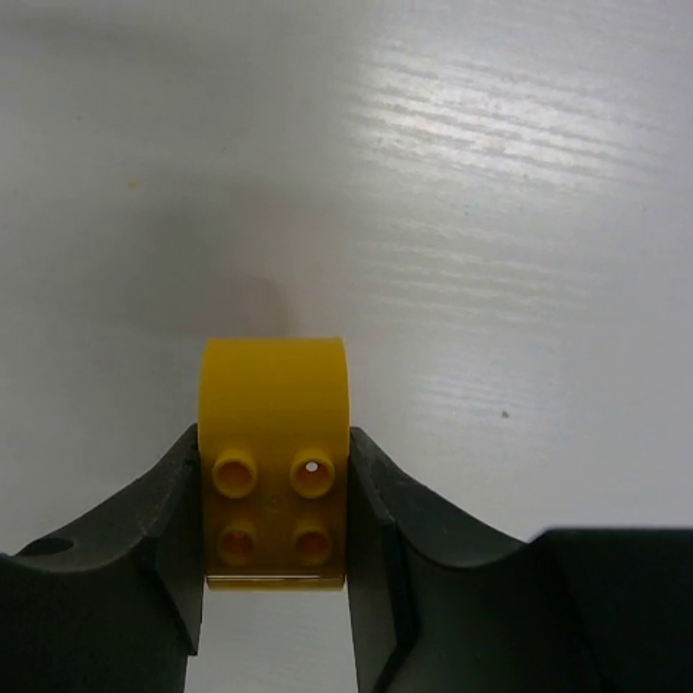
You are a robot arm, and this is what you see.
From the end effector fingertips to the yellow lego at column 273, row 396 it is 3.0 cm.
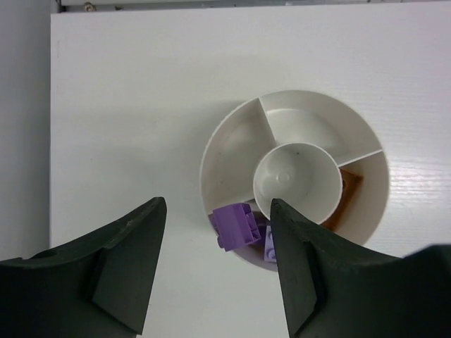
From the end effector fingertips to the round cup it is 15.4 cm.
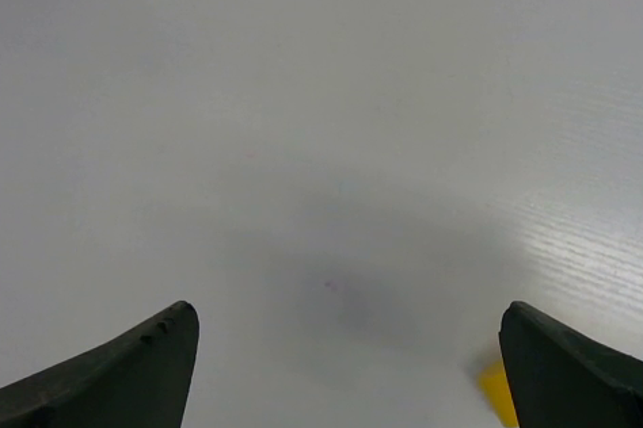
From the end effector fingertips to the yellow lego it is 19.4 cm.
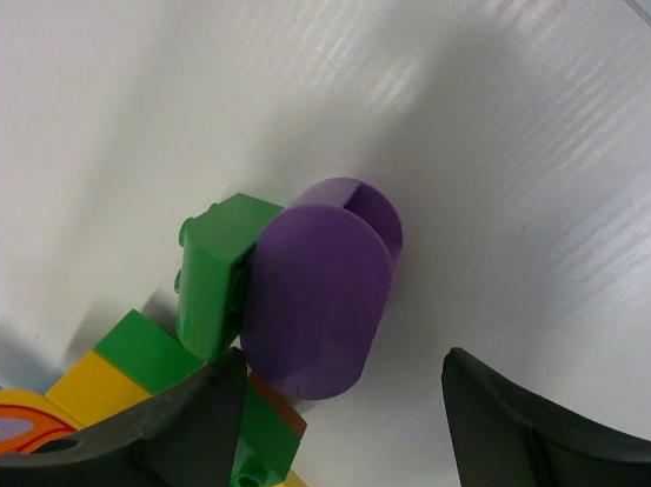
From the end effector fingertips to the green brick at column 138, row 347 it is 7.1 cm.
